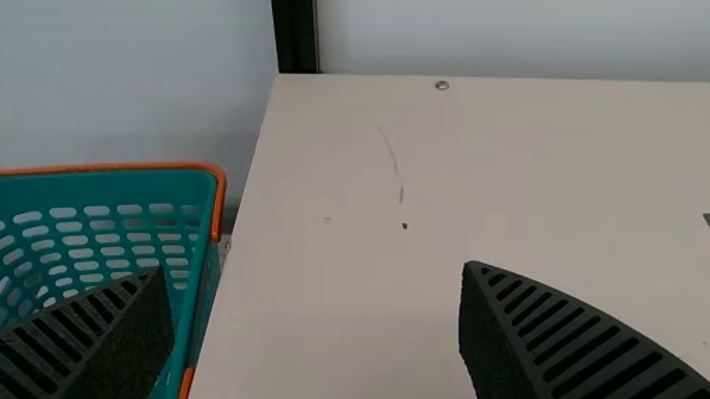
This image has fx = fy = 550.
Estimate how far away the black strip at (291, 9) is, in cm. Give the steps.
Physical span ~ 4.0 cm
Edge pixels: (273, 10), (314, 8)
Apparent span = sqrt((314 - 273)**2 + (10 - 8)**2) = 41 px
Distance from the camera = focal length * physical span / apparent span = 550 * 4.0 / 41 = 53.7 cm
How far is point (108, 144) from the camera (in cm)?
68.9
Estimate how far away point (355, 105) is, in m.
0.518
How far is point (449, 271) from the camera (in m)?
0.380
